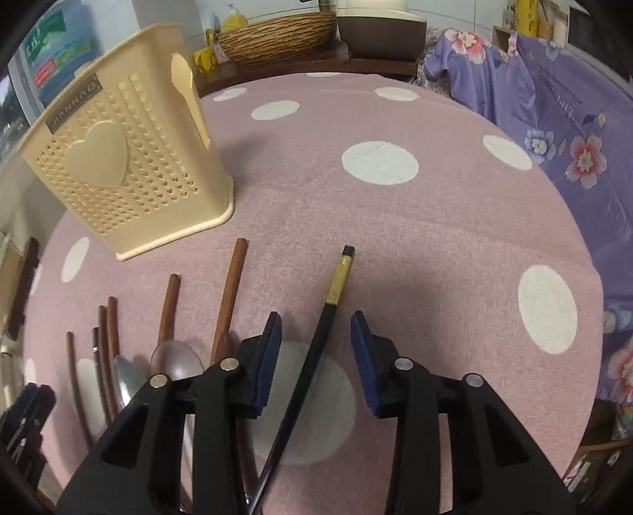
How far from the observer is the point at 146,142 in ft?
0.355

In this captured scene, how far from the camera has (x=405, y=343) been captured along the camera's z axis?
119mm

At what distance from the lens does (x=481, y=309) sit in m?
0.121

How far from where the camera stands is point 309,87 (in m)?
0.340

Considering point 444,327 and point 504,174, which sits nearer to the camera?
point 444,327

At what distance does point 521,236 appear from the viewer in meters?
0.143

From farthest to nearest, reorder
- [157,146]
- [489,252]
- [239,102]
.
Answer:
[239,102], [489,252], [157,146]

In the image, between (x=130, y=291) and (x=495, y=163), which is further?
(x=495, y=163)

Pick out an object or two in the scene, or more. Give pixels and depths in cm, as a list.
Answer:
- black chopstick [312,364]: 11.6 cm
- holder [130,166]: 11.6 cm

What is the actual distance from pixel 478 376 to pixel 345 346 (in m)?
0.072

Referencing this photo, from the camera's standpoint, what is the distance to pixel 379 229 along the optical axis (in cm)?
16.2

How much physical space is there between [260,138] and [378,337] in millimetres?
246

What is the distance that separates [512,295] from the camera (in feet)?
0.398

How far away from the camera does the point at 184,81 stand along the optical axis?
0.113 metres

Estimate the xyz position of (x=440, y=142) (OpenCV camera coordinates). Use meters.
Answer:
(0.135, -0.123, 0.216)

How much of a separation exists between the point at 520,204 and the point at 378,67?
52.9cm

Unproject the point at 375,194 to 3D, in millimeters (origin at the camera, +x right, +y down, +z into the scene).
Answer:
(46, -48, 181)

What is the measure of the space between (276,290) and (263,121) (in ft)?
0.799
